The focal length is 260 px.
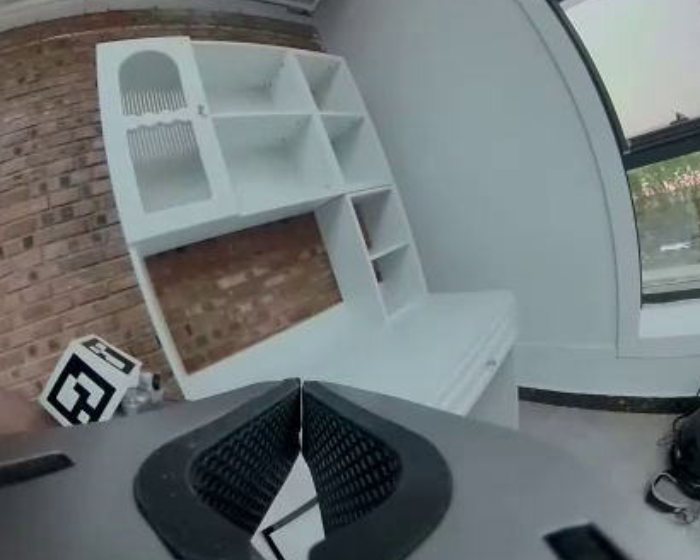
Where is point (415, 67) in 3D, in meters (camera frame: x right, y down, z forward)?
(0.354, -0.993, 1.002)

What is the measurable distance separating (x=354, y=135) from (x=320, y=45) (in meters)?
0.91

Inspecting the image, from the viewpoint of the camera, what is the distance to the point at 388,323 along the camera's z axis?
3.125 ft

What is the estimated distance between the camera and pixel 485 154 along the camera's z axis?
0.99 metres

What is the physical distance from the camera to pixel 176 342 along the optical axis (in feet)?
2.49

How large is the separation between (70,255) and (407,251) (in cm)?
126.9

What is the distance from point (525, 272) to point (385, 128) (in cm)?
97.3

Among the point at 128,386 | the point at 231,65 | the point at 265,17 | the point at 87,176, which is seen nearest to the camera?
the point at 128,386

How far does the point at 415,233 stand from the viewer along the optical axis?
1362 millimetres

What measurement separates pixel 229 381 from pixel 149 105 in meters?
0.84

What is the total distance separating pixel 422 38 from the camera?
915mm

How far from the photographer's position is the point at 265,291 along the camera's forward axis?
984 millimetres

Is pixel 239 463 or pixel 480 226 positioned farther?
pixel 480 226

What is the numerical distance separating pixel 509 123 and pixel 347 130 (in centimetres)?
68.8

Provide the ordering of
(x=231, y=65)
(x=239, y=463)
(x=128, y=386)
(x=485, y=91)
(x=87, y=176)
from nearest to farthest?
(x=239, y=463)
(x=128, y=386)
(x=87, y=176)
(x=231, y=65)
(x=485, y=91)

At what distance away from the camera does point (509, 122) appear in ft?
2.87

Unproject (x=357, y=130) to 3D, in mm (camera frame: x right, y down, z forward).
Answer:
(51, -650, 1028)

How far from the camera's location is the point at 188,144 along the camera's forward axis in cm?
56.4

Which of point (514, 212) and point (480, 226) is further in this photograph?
point (480, 226)

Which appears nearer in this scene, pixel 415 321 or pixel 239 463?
pixel 239 463

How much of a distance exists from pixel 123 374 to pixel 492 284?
4.377 feet

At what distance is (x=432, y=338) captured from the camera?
30.27 inches

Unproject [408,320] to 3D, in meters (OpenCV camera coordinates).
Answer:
(0.211, 0.144, 0.933)
